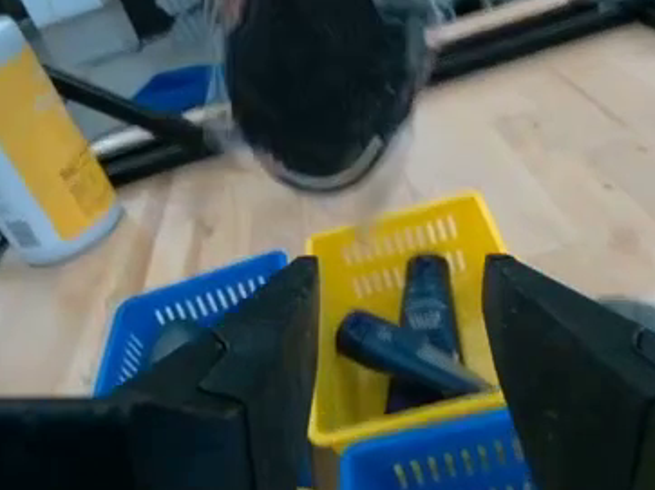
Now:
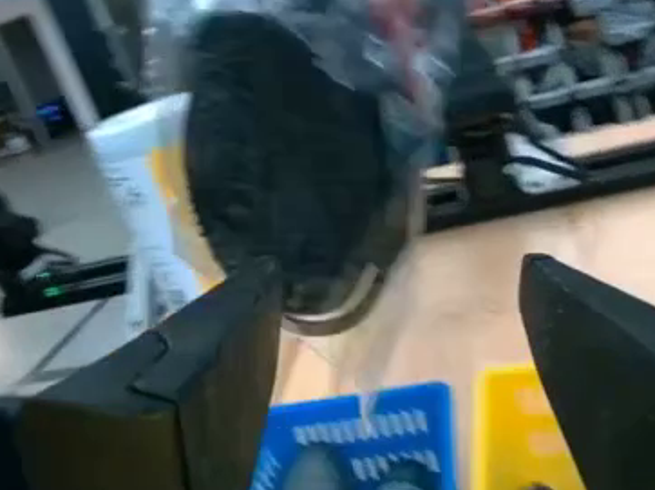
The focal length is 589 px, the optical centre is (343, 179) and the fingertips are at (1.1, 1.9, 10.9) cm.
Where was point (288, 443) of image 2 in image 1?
[150, 323]
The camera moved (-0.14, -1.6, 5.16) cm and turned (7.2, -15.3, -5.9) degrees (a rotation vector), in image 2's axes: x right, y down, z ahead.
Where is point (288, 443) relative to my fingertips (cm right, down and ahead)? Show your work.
In image 1: (150, 323)
Lens distortion: small
Without the rotation = (150, 323) rotated by (-7.2, 15.3, 5.9) degrees = (293, 382)
Shift in y = 382 - 443 = -61 px
Pixels from centre = 382 - 179 = 203 px
Depth = (focal length · move down - pixels from centre · move ahead) / shift = (589 · (-1.6) - 203 · 5.16) / (-61) = (-942.4 - 1047.48) / (-61) = -1989.88 / (-61) = 32.6 cm
Right of the camera = (x - centre x) · depth / focal length = (288 - 343) · 32.6 / 589 = -3.0 cm
Down from the camera = (y - centre y) · depth / focal length = (443 - 179) · 32.6 / 589 = 14.6 cm
From the fingertips = (right, down, depth) - fingertips = (-3.0, 14.6, 32.6) - (1.1, 1.9, 10.9) = (-4.1, 12.7, 21.7) cm
Is that point where the fingertips would close? no
